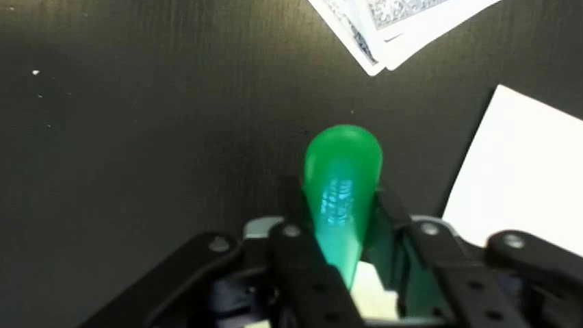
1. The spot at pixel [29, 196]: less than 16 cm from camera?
no
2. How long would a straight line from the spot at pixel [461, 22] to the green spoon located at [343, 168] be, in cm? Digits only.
20.0
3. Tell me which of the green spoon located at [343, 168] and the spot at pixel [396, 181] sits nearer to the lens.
green spoon located at [343, 168]
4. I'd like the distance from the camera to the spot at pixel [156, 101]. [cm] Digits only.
29.0
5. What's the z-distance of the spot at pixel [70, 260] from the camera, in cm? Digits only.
29.2
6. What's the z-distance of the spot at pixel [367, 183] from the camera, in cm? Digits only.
14.9
